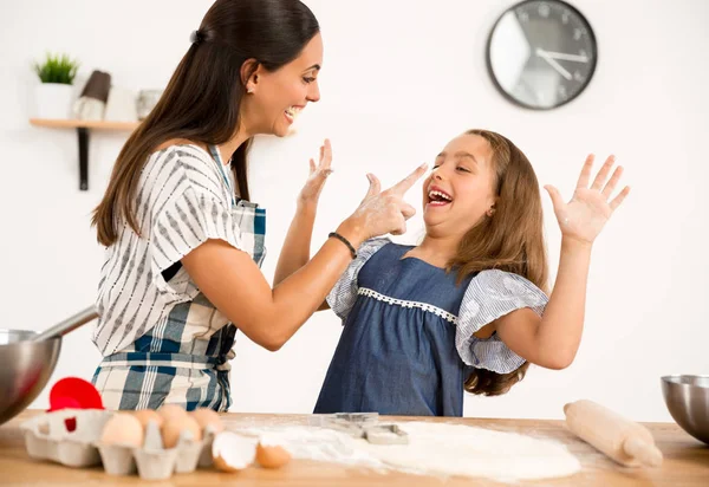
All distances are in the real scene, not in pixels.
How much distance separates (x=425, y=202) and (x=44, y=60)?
184 cm

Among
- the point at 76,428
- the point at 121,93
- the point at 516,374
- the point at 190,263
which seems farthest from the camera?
the point at 121,93

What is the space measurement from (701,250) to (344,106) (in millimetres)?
1506

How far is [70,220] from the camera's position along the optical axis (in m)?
2.92

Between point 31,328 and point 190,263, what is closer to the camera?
point 190,263

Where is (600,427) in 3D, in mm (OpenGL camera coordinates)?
(316, -236, -1004)

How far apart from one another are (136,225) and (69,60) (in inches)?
73.9

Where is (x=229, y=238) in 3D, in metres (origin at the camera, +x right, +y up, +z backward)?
(-0.19, 0.01, -1.19)

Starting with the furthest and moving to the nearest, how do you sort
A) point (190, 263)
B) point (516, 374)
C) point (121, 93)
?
point (121, 93) → point (516, 374) → point (190, 263)

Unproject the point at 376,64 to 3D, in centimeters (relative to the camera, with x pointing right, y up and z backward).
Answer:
(8, 69, -302)

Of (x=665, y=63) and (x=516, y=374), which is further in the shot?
(x=665, y=63)

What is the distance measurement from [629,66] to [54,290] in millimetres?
2365

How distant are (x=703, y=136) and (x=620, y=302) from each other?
2.40 ft

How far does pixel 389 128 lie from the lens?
9.93 ft

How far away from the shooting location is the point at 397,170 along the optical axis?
3.02 meters

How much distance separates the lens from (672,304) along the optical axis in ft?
10.1

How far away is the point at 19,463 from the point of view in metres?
0.86

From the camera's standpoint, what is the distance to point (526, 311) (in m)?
1.40

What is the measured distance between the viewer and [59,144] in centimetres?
291

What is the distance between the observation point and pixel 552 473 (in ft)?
2.94

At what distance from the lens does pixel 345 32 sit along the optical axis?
3.01m

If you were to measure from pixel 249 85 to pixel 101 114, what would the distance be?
1.63 meters

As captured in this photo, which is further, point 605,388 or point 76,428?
point 605,388
